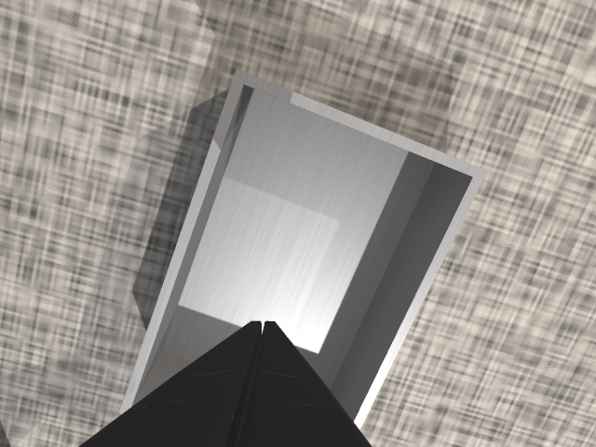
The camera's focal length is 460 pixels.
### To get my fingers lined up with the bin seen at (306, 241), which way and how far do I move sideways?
Roughly 13 mm to the right for the bin seen at (306, 241).

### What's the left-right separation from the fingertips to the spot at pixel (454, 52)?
Something like 81 mm to the right.

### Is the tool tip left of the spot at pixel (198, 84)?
No

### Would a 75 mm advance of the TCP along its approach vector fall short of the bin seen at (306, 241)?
Yes

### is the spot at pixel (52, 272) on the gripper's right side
No

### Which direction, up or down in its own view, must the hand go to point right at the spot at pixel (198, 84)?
Up in the wrist-cam view.

